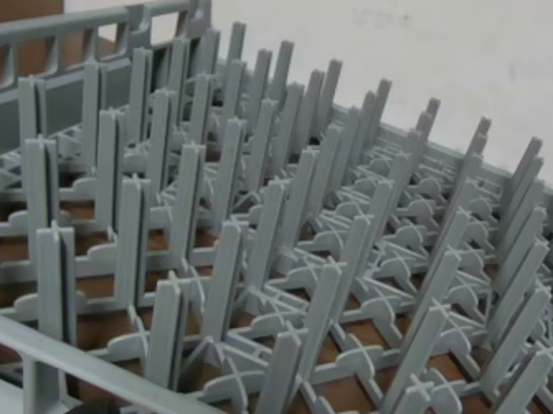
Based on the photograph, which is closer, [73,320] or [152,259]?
[73,320]

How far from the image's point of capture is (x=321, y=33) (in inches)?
23.48

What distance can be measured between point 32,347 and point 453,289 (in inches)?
11.21

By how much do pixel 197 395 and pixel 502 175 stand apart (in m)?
0.42

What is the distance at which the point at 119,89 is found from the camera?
503 millimetres

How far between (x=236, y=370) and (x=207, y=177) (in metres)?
0.18

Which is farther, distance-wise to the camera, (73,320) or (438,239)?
(438,239)

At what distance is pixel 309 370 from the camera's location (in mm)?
285

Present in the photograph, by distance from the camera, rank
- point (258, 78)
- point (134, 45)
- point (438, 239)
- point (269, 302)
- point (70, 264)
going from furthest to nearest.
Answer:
point (258, 78)
point (134, 45)
point (438, 239)
point (269, 302)
point (70, 264)

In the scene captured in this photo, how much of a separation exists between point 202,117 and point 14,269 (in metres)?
0.18

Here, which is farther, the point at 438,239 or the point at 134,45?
the point at 134,45

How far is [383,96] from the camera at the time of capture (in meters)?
0.54

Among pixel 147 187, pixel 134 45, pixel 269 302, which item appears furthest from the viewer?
pixel 134 45

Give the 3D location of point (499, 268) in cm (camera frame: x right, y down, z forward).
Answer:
(18.7, 5.1, 42.5)

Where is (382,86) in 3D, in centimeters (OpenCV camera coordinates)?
(10.6, -12.0, 53.2)

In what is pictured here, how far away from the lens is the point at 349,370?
11.97 inches

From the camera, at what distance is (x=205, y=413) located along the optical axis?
165 mm

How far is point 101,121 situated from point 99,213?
6.4 cm

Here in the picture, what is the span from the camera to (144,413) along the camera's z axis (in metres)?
0.17

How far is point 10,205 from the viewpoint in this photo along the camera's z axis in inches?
15.11

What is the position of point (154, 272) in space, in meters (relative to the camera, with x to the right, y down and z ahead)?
(-0.074, 0.042, 0.353)

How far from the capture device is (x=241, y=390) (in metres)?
0.27

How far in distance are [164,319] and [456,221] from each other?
0.806ft
